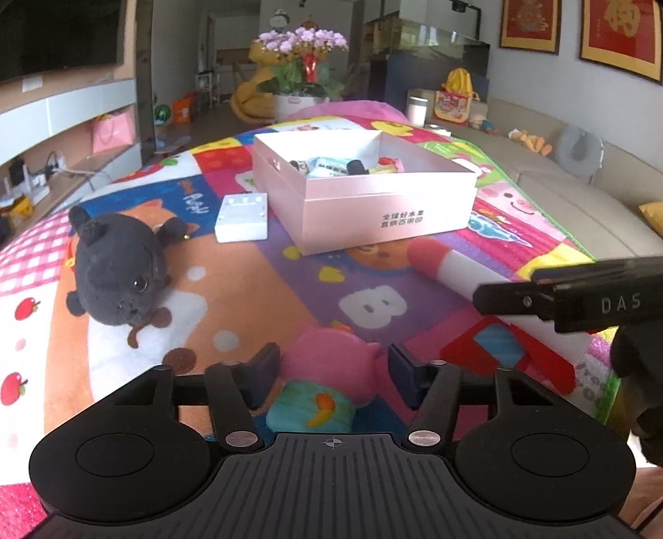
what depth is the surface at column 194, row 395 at Roughly 86 millimeters
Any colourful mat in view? Yes
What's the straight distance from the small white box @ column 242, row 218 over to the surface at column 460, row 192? Roughly 223 millimeters
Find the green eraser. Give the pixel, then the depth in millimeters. Not in frame
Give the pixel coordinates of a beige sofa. column 579, row 199
